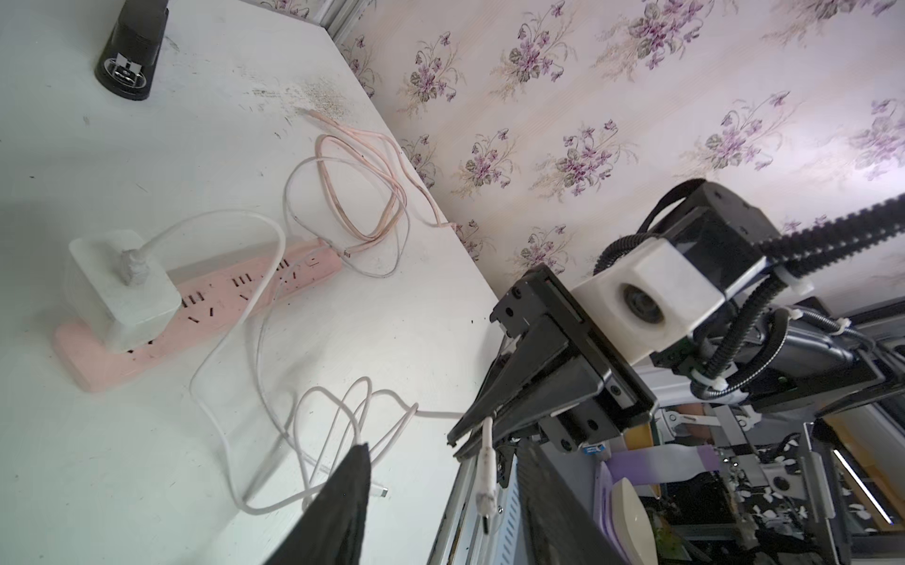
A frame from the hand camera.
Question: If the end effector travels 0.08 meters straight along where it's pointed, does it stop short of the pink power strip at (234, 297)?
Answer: Yes.

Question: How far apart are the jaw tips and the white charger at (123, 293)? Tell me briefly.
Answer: Something like 0.207 meters.

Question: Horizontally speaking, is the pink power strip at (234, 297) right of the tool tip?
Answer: No.

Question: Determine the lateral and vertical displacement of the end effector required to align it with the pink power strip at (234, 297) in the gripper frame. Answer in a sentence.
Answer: Go 0.186 meters to the left and 0.052 meters down.

